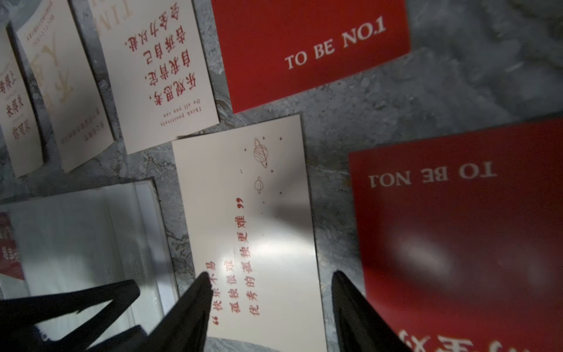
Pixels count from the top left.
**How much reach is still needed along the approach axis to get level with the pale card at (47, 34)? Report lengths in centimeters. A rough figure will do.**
16

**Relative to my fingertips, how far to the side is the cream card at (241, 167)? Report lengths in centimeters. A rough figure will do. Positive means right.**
-2

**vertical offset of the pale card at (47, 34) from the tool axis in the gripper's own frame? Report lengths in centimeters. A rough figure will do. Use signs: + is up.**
11

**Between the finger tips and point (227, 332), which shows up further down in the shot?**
point (227, 332)

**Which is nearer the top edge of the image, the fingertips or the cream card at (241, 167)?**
the cream card at (241, 167)

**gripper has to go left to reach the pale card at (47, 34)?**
yes

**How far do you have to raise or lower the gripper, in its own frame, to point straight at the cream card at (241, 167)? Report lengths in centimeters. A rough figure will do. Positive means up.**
3

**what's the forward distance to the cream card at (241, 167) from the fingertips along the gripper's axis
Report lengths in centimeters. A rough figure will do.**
5

